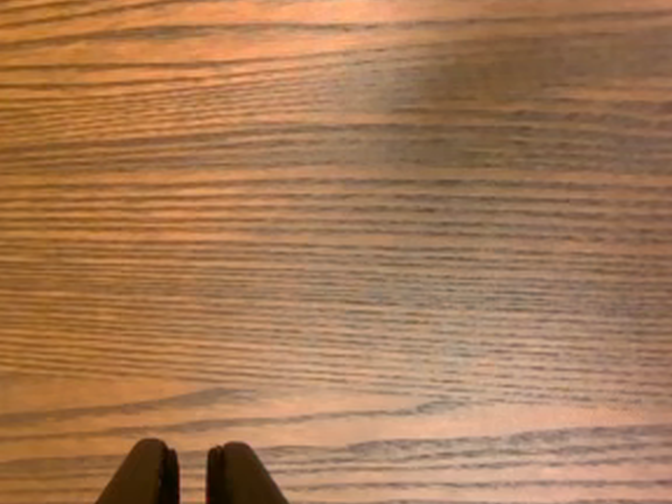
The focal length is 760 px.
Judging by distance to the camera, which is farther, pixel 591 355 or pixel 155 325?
pixel 155 325

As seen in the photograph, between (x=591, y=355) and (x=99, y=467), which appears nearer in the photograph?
(x=591, y=355)

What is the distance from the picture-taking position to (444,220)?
23.2 cm

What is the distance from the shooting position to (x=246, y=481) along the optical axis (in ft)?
0.262

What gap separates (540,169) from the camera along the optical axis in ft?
0.729

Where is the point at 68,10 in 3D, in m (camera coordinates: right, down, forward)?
(-0.084, -0.077, 0.225)

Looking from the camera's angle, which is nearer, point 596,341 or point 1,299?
point 596,341

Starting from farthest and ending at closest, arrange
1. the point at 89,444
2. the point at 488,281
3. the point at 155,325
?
the point at 89,444 → the point at 155,325 → the point at 488,281

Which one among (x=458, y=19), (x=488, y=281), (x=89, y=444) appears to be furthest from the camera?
(x=89, y=444)

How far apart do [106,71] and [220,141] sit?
43 mm

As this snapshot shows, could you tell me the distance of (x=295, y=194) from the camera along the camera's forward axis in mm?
236

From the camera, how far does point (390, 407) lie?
0.258 metres

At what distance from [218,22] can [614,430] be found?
170 mm

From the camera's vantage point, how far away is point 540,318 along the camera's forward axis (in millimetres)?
238

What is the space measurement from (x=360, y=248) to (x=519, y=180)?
0.163 feet

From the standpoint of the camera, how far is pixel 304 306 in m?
0.250

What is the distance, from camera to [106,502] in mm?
73

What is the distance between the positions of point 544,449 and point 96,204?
0.163 meters

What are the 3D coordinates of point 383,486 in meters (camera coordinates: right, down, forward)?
(0.015, 0.079, 0.270)

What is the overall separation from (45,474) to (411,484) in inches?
5.73

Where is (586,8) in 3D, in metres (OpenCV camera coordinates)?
(0.063, -0.063, 0.205)

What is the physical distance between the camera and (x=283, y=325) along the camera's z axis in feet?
0.832

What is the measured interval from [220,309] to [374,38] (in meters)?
0.102
